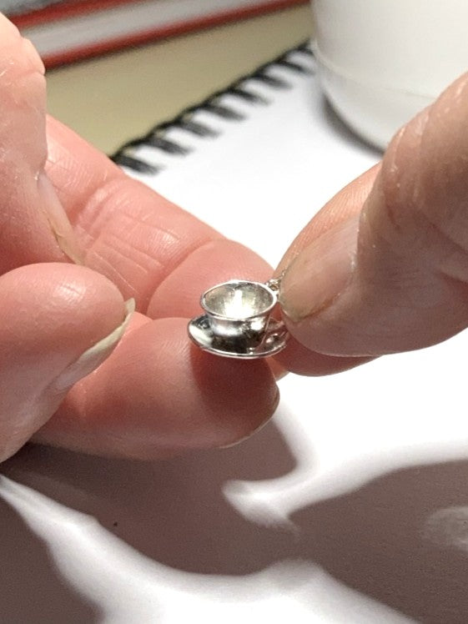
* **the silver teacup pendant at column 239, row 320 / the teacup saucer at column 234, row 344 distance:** 0.3 centimeters
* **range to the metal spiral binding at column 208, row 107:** 30.3 centimeters
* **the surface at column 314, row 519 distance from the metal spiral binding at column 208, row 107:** 15.1 centimeters
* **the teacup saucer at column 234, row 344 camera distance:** 17.0 centimeters
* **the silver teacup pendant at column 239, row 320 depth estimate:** 16.8 centimeters
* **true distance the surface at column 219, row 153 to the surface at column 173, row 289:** 8.6 centimeters
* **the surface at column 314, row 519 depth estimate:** 17.3 centimeters
